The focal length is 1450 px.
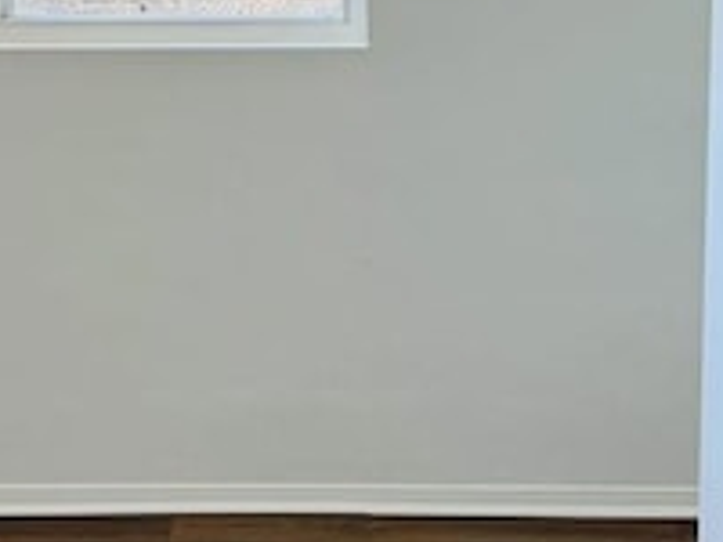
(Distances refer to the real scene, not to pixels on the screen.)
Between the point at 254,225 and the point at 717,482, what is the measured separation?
1.42 metres

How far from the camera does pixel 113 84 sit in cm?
337

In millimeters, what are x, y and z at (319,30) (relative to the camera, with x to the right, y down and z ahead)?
(-100, -575, 3433)

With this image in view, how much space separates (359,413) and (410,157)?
0.65 meters

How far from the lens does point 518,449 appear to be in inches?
143

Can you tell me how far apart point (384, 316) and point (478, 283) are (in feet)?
0.79

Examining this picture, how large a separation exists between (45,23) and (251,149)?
22.8 inches

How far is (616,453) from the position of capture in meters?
3.64

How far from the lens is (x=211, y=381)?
3.57 m

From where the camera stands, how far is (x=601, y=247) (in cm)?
351

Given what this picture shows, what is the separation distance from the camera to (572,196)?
348 centimetres

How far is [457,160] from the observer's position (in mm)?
3448

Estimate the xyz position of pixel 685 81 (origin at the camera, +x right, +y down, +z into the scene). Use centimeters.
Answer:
(75, -45, 341)

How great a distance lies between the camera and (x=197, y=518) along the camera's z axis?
358 centimetres

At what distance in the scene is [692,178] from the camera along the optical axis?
3.46 metres

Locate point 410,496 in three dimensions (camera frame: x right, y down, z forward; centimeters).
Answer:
(12, 55, 365)

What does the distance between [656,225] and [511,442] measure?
64cm

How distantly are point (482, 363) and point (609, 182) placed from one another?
1.75ft
